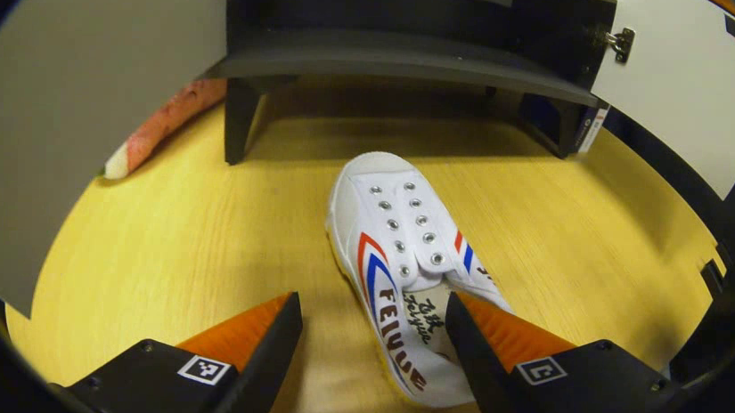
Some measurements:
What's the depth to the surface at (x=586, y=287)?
Looks like 0.190 meters.
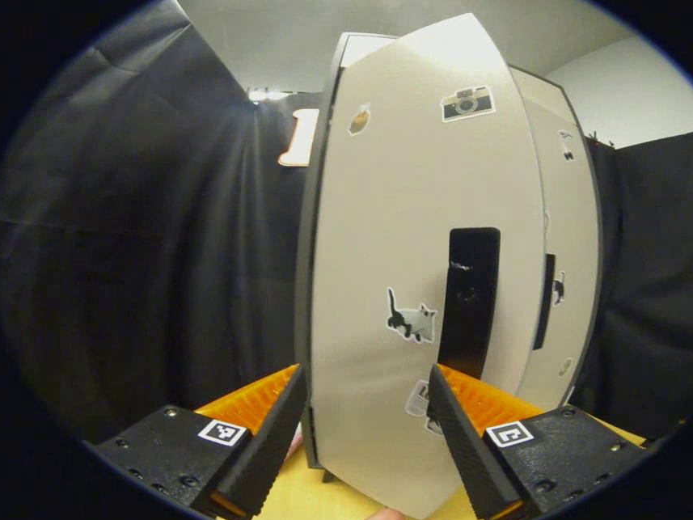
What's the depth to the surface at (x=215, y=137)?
Looks like 0.548 meters.
